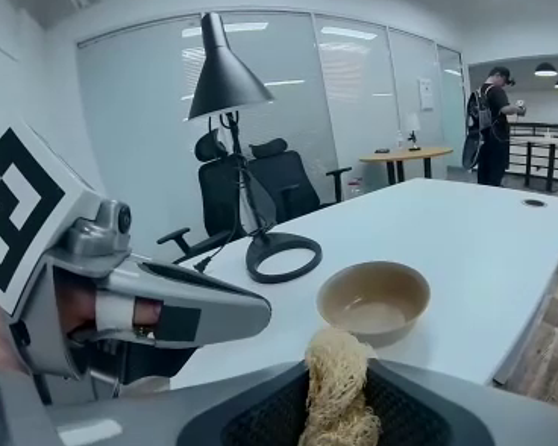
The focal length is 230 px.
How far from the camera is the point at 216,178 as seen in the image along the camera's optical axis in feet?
4.88

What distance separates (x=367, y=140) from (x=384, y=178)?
1.714ft

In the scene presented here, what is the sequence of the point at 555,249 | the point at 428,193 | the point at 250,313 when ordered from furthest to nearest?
the point at 428,193 → the point at 555,249 → the point at 250,313

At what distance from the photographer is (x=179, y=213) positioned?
1968 mm

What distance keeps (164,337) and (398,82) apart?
10.982ft

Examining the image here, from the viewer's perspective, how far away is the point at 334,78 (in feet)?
7.16

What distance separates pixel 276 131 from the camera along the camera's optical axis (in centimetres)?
211.7

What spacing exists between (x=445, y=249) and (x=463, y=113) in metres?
4.44

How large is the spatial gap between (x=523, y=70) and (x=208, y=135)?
15.834ft

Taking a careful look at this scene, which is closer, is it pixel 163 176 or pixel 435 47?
pixel 163 176

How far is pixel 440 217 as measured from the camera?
16.45 inches

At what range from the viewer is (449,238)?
0.33m

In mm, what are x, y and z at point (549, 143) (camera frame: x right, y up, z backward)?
(3717, 1348, -1784)

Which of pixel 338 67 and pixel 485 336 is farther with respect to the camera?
pixel 338 67

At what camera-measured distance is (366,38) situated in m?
2.19

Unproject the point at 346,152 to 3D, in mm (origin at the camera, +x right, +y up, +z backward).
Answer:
(700, 781, -2386)

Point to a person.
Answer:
[490, 97]

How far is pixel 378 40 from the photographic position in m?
2.24
